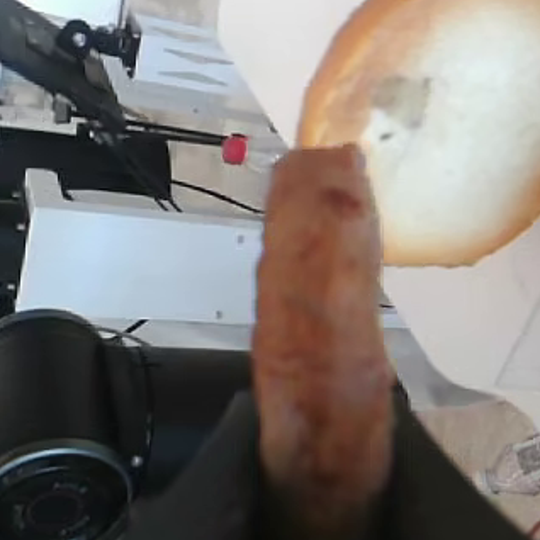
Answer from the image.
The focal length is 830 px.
Based on the photo, the length of the patty located at column 320, row 342 is estimated at 4.7 cm.
In reality, the patty located at column 320, row 342 is 1.4 cm wide.
The estimated depth of the patty located at column 320, row 342 from the camera is 9.0 cm.
